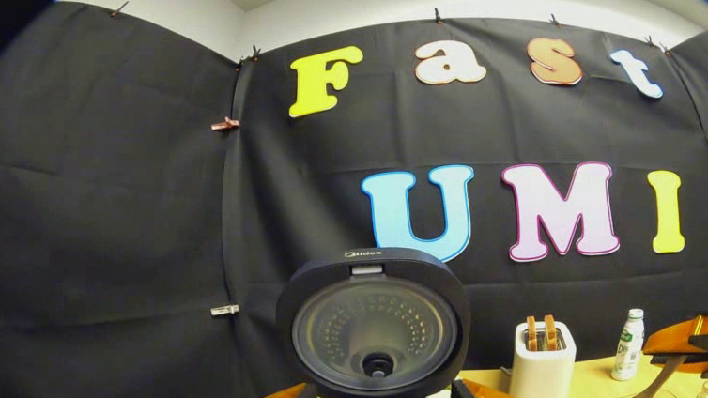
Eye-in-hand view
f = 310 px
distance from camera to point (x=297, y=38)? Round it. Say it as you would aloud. Forty-six inches
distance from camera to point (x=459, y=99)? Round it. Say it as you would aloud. Thirty-five inches
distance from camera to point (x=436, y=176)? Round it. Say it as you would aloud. Thirty-four inches
